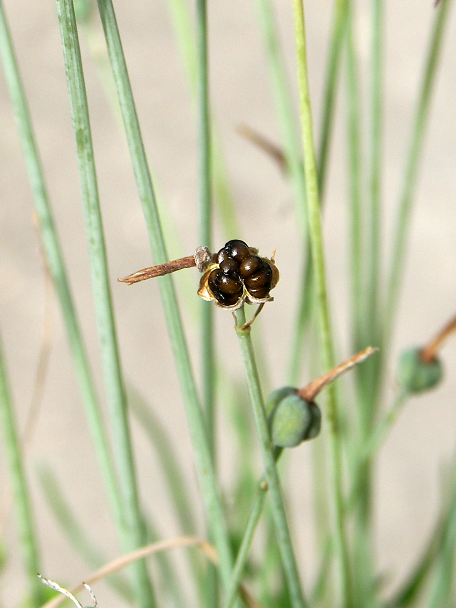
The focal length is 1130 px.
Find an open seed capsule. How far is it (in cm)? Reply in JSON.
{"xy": [238, 277], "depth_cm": 12.3}
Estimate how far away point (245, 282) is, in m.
0.123
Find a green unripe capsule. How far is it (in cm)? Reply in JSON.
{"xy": [292, 417], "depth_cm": 14.4}
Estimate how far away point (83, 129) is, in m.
0.131
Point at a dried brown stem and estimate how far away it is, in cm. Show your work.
Location: (333, 374)
Edge pixels: (301, 397), (377, 348)
Span in the image = √((377 − 301)² + (397 − 348)²) = 90 px
Actual span ≈ 1.1 cm
Distance from the camera = focal length × actual span / span in the image = 1130 × 1.1 / 90 = 13.8 cm
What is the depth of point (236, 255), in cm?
12.2
